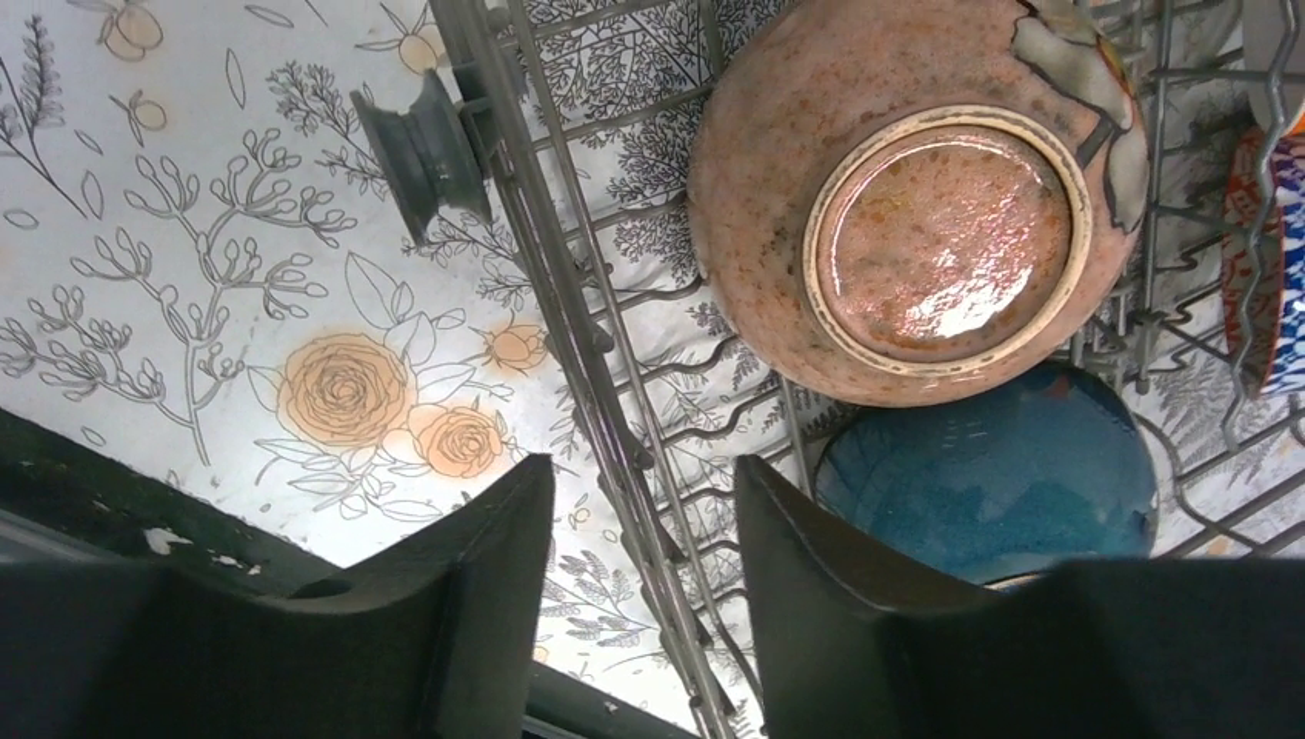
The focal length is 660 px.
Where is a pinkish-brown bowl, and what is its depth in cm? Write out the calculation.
Pixel: (917, 173)
Opposite edges: (690, 203), (1142, 203)
Apparent size = 1142 − 690 = 452 px
Real size ≈ 11.4 cm
Depth = focal length × real size / apparent size = 660 × 11.4 / 452 = 16.6 cm
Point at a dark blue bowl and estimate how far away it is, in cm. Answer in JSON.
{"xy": [999, 484], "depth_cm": 22.1}
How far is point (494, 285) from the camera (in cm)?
21.6
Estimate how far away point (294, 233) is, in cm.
19.1
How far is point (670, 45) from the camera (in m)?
0.21
